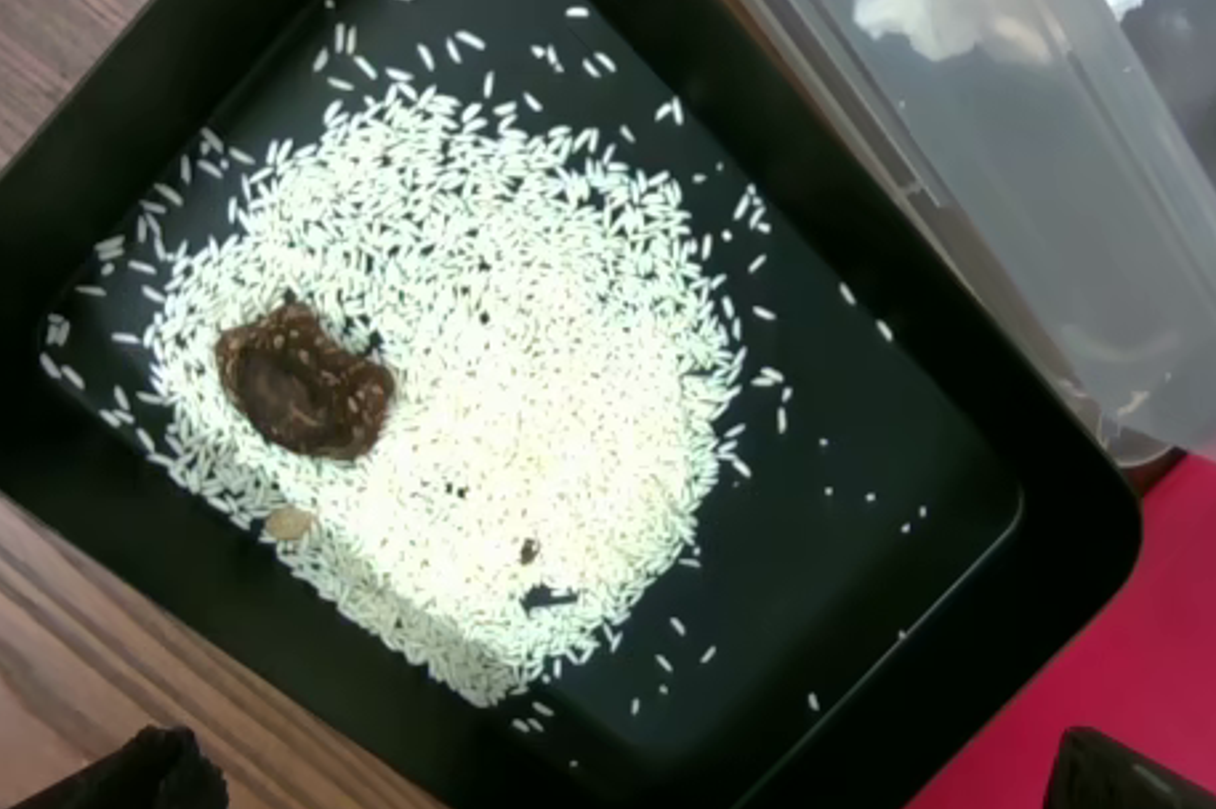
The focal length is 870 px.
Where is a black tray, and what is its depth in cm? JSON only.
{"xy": [695, 807], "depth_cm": 28.3}
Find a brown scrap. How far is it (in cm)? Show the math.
Position in the image: (309, 389)
Edges: (262, 435), (334, 343)
Apparent span = sqrt((334 - 262)^2 + (435 - 343)^2) = 117 px
True span ≈ 3.0 cm
Distance = focal length * true span / apparent span = 870 * 3.0 / 117 = 22.3 cm
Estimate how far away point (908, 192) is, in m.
0.242
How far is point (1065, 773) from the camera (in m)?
0.092
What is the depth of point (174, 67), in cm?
18.5
